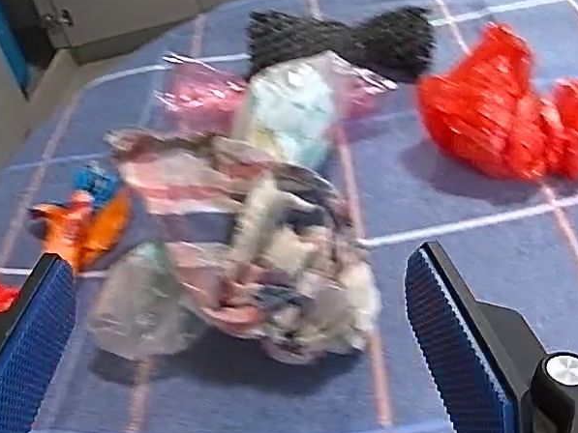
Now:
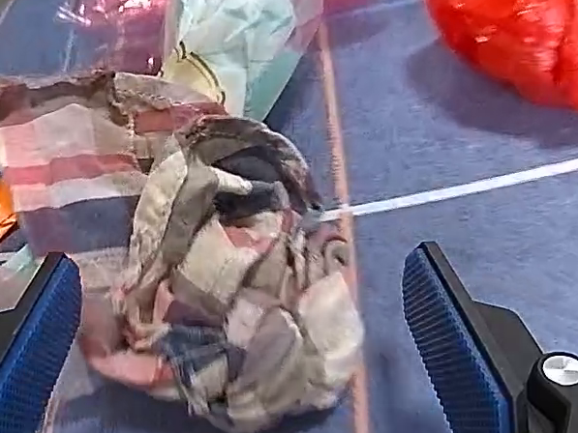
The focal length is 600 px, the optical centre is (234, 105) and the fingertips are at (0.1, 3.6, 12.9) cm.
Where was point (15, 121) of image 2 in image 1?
[143, 160]
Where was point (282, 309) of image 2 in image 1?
[330, 279]
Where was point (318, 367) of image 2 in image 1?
[354, 317]
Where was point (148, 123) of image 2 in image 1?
[235, 171]
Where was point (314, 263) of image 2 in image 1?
[349, 255]
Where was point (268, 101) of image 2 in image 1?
[311, 167]
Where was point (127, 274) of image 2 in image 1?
[233, 253]
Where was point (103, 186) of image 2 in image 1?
[208, 205]
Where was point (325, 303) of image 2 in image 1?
[357, 279]
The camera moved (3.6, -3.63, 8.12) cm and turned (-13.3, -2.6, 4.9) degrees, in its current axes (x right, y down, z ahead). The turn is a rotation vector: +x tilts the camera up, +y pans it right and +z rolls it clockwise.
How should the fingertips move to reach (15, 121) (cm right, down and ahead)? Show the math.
Match in image 1: (143, 160)
Lens distortion: small
Without the rotation = (143, 160) rotated by (13.3, 2.6, -4.9) degrees = (169, 27)
Disparity in x = 169 − 15 = 154 px
Pixels from centre = 169 − 234 = -65 px
Depth = (focal length × move right − pixels from centre × move ahead) / disparity = (600 × 3.6 − (-65) × 8.12) / 154 = (2160 − (-527.8)) / 154 = 2687.8 / 154 = 17.5 cm
Right of the camera ≈ -6.7 cm
Down from the camera ≈ 0.5 cm
Offset = (right, down, depth) − fingertips = (-6.7, 0.5, 17.5) − (0.1, 3.6, 12.9) = (-6.8, -3.1, 4.6) cm
Would closing now pinch that exact spot? no
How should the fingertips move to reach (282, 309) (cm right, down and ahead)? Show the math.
Match in image 1: (330, 279)
Lens distortion: small
Without the rotation = (330, 279) rotated by (13.3, 2.6, -4.9) degrees = (362, 126)
Disparity in y = 126 − 309 = -183 px
Pixels from centre = 126 − 105 = 21 px
Depth = (focal length × move down − pixels from centre × move ahead) / disparity = (600 × (-3.63) − 21 × 8.12) / (-183) = (-2178 − 170.52) / (-183) = -2348.52 / (-183) = 12.8 cm
Right of the camera ≈ 1.1 cm
Down from the camera ≈ 4.6 cm
Offset = (right, down, depth) − fingertips = (1.1, 4.6, 12.8) − (0.1, 3.6, 12.9) = (1.0, 1.0, -0.1) cm
Would closing now pinch that exact spot? yes
